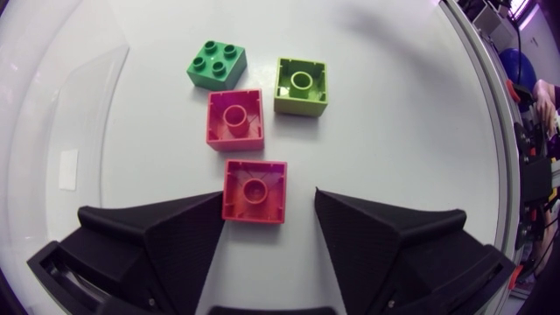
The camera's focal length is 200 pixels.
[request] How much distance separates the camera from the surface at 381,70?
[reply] Maybe 14.7cm.
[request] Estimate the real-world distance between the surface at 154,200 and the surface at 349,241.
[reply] roughly 12.1cm
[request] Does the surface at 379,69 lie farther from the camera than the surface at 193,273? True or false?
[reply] true
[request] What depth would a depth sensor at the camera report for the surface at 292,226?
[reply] I'd estimate 11.3cm.
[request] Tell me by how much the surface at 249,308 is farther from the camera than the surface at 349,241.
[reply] Approximately 2.6cm.
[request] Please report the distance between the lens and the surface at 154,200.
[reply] 11.5cm, roughly.
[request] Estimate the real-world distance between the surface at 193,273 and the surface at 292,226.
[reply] It's about 6.6cm.
